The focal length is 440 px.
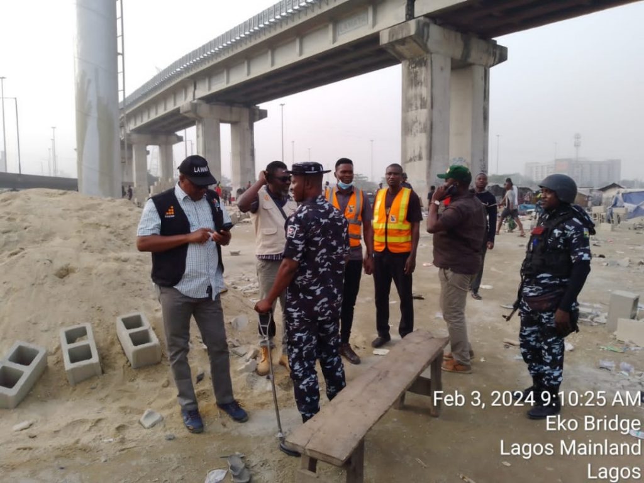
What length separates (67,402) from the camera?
3.53 meters

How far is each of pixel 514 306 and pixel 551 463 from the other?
124cm

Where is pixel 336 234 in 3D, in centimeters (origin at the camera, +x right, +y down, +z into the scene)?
(9, -4, 286)

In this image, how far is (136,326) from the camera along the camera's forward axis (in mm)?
4289

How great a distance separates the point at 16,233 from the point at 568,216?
602cm

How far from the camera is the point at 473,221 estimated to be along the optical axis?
405 cm

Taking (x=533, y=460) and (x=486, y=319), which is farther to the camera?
(x=486, y=319)

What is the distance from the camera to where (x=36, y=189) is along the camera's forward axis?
291 inches

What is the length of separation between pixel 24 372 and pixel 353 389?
266 centimetres

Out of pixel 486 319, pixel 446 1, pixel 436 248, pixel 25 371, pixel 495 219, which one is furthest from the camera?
pixel 446 1

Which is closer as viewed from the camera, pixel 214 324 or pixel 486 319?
pixel 214 324

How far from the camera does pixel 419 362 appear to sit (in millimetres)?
3180

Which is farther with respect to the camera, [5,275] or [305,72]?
[305,72]

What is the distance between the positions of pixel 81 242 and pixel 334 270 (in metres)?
3.92

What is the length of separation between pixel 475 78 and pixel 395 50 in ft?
13.5

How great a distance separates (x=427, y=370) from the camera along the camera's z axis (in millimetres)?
4602

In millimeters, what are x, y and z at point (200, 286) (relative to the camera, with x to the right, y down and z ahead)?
(-860, 320, 3143)

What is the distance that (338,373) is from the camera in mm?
3090

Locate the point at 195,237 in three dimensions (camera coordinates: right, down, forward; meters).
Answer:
(-0.87, -0.03, 3.05)

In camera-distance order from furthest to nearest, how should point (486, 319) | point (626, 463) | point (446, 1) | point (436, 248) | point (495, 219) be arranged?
point (446, 1)
point (495, 219)
point (486, 319)
point (436, 248)
point (626, 463)

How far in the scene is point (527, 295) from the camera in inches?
134

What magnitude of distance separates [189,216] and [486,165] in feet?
61.9

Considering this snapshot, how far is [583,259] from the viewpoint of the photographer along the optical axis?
307cm
